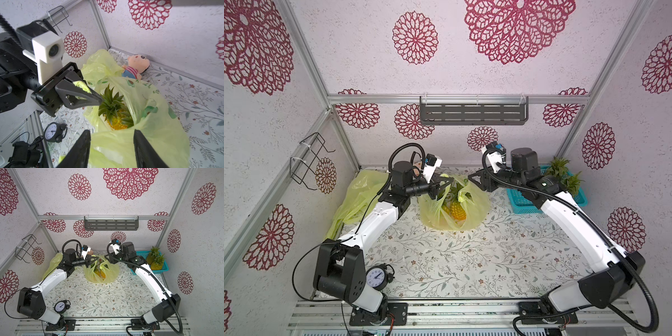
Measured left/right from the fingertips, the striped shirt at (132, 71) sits 10.4 cm right.
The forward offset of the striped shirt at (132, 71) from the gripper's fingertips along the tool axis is 40.4 cm.
